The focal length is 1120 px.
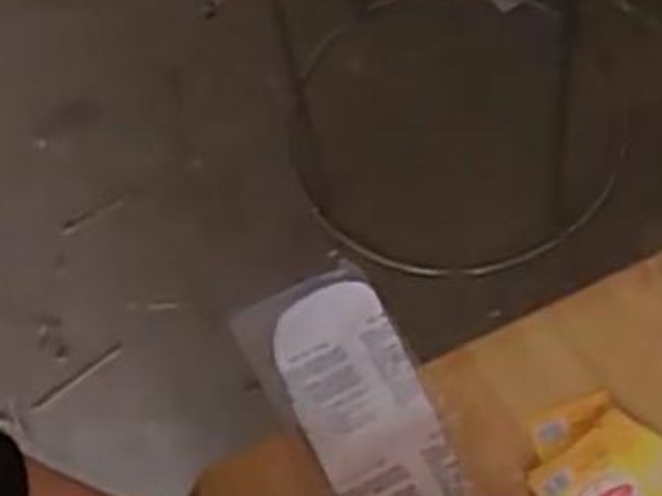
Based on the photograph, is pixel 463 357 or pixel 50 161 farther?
pixel 50 161

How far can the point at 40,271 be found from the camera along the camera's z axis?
1.102 meters

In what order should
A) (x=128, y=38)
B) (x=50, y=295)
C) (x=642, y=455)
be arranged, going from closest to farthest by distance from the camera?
(x=642, y=455) < (x=50, y=295) < (x=128, y=38)

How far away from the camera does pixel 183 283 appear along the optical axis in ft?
3.546

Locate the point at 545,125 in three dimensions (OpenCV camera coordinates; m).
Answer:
(0.202, -0.116, 1.046)

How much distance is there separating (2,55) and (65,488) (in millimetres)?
917

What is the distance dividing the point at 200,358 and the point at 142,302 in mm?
81

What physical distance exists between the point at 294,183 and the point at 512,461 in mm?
675

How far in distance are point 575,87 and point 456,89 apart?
12.3 centimetres

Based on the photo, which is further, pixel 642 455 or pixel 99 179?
pixel 99 179

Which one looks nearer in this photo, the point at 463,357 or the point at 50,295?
the point at 463,357

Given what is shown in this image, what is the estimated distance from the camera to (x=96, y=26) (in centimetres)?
122.5

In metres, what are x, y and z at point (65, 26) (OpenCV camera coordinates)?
(-0.279, -0.235, 1.232)

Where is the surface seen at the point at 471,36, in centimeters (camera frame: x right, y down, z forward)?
(13.9, -21.0, 110.6)

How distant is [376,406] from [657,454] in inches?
4.86

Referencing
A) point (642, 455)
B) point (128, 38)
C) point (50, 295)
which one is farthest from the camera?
point (128, 38)

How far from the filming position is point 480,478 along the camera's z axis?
47.9 cm

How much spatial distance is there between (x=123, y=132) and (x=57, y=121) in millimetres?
70

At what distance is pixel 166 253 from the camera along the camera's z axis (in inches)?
43.48

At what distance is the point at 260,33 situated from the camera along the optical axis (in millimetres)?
1177

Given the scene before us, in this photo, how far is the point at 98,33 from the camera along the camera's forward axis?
122.0 centimetres

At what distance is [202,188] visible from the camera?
1139mm

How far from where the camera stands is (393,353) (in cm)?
50.2
